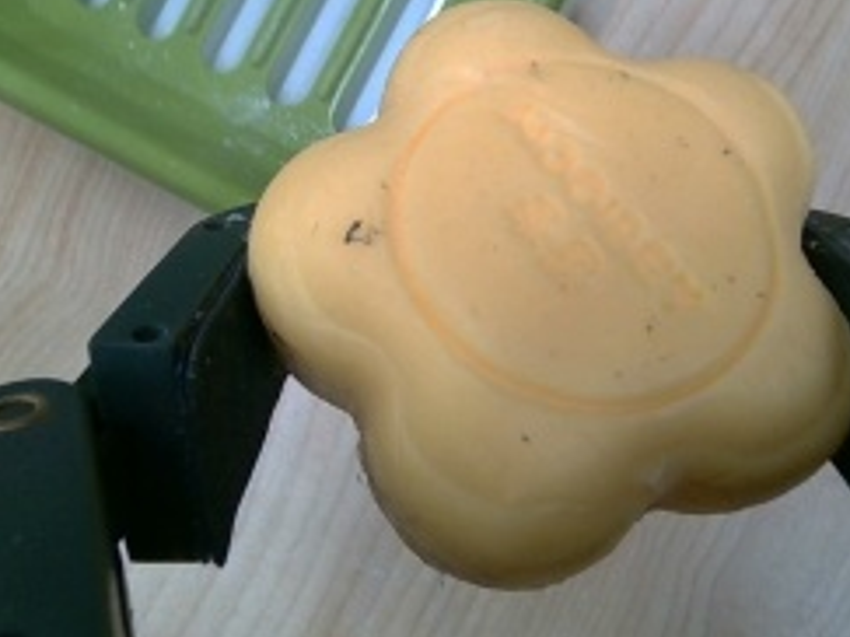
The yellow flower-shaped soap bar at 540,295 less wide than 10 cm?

yes

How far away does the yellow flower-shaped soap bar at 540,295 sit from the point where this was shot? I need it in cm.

around 6.3 cm

